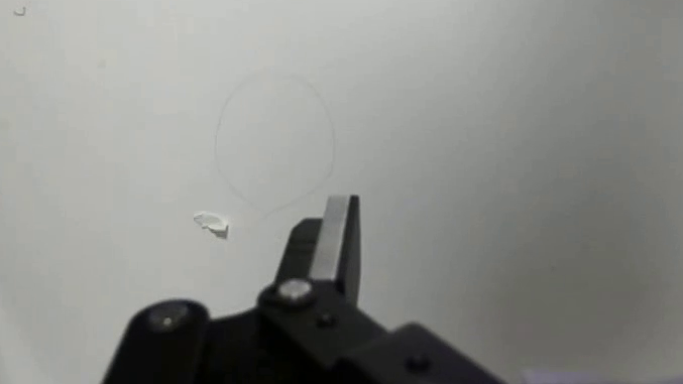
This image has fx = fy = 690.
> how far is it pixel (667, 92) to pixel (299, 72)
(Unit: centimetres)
23.3
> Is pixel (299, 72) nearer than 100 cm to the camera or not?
yes
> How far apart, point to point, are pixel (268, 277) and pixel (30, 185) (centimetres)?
17.6
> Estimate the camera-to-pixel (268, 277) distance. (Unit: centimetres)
49.8
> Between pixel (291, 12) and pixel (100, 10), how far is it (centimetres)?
12.4
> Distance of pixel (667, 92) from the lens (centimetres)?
41.1
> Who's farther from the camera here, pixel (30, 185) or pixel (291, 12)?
pixel (30, 185)
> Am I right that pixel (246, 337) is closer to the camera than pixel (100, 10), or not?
yes
